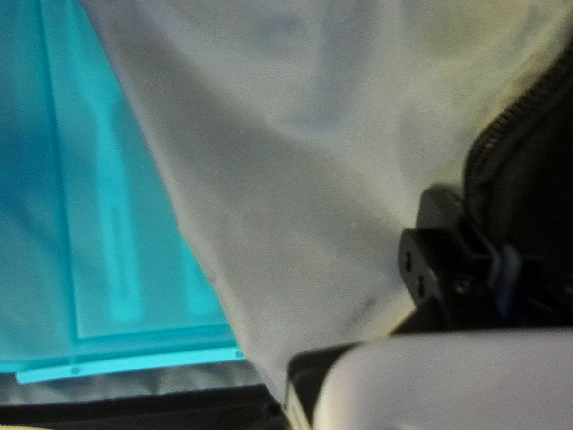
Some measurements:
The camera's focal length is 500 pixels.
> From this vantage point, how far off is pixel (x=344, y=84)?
Around 176 millimetres.
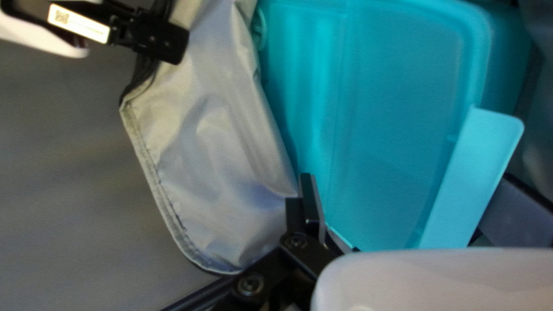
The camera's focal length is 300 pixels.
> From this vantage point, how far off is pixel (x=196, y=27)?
Around 258 millimetres.
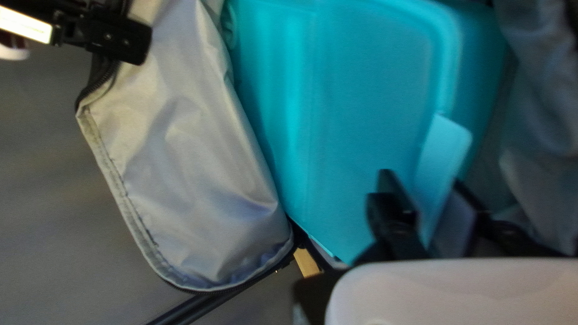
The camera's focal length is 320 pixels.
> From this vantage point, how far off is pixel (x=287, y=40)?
Around 211 millimetres.
